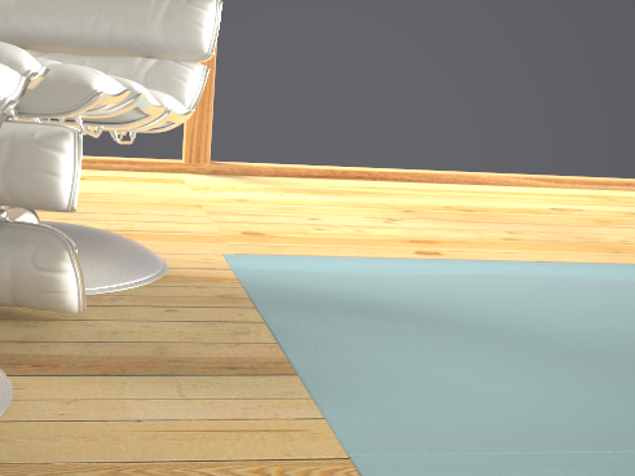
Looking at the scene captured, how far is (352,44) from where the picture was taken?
143 inches

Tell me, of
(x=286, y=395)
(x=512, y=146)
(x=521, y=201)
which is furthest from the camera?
(x=512, y=146)

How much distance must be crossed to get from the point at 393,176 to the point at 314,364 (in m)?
2.12

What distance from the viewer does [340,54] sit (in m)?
3.62

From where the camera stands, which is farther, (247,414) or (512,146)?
(512,146)

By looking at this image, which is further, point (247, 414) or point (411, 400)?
point (411, 400)

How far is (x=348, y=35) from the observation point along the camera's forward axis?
362 centimetres

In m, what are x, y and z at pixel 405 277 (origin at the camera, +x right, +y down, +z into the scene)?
(0.17, 0.08, 2.26)

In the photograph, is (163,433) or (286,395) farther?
(286,395)

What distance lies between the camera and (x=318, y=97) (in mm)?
3637

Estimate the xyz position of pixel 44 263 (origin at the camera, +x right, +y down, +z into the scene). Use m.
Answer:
(-0.41, 0.04, 1.72)

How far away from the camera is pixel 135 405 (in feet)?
4.67

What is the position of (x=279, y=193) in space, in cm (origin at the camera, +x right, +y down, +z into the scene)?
(-11, -13, 328)

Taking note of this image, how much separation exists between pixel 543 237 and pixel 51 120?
4.37 ft

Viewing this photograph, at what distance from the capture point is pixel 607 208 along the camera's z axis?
342 centimetres

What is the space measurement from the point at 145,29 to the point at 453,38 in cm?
167

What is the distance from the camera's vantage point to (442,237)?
2.74m

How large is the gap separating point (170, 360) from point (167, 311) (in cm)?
27

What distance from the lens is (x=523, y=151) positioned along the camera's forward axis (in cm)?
382

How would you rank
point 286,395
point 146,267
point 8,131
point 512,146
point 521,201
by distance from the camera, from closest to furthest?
point 286,395, point 8,131, point 146,267, point 521,201, point 512,146

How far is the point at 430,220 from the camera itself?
2.98m

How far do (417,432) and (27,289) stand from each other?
26.2 inches

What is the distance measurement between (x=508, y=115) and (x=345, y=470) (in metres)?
2.67
